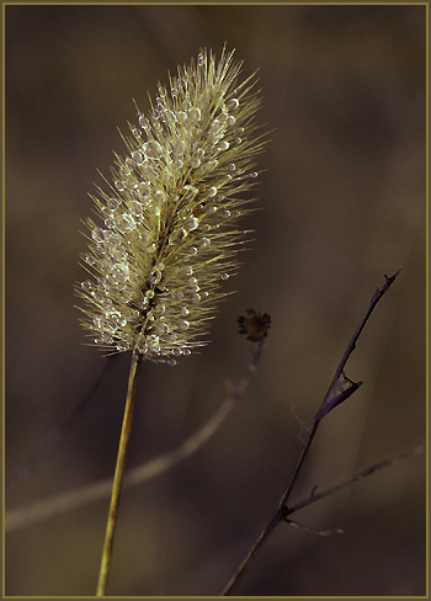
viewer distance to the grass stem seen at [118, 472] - 122 mm
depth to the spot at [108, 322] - 131 mm
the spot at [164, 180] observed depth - 126 mm
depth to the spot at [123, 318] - 127 mm
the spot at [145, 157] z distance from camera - 125 mm
